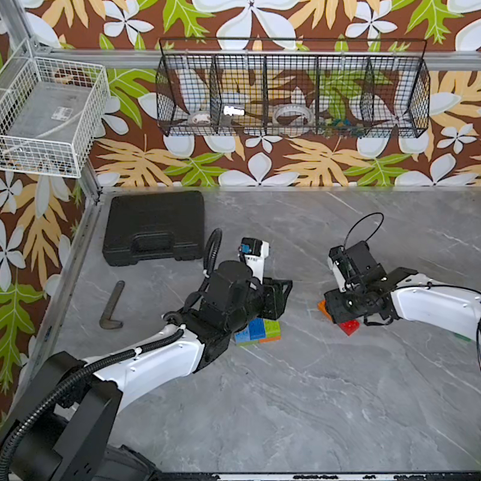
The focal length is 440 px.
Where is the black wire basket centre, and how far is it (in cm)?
(350, 87), 98.6 cm
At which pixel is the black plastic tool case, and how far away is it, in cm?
(136, 228), 105.5 cm
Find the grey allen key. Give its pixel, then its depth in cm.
(106, 320), 97.3 cm
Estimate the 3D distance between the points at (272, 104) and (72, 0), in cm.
44.9
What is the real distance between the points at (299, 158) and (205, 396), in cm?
64.4
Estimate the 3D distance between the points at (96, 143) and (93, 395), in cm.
86.6
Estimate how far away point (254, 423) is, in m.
0.846
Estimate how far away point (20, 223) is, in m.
0.931
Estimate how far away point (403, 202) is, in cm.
121.5
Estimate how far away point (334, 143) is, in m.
1.163
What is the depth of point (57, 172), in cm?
82.1
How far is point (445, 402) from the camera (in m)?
0.870
